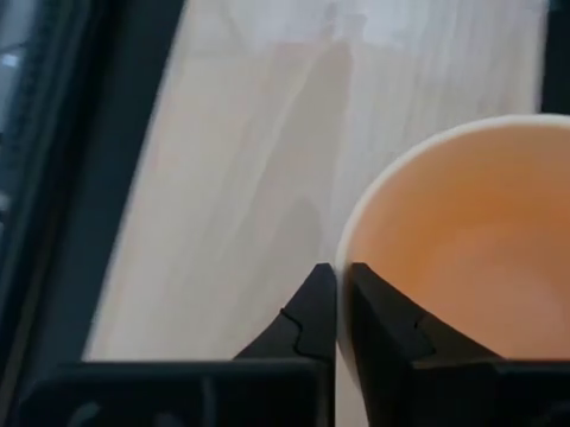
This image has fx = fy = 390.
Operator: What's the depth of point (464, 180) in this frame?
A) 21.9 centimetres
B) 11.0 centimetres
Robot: B
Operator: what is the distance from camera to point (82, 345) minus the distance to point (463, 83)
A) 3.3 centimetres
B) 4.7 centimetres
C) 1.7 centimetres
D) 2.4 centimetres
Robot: B
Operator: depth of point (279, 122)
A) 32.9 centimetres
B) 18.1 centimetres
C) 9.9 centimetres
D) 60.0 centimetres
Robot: B
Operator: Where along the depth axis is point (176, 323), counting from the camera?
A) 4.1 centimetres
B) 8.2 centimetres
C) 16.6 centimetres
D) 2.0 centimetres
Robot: C
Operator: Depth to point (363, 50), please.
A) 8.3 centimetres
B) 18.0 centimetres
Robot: B
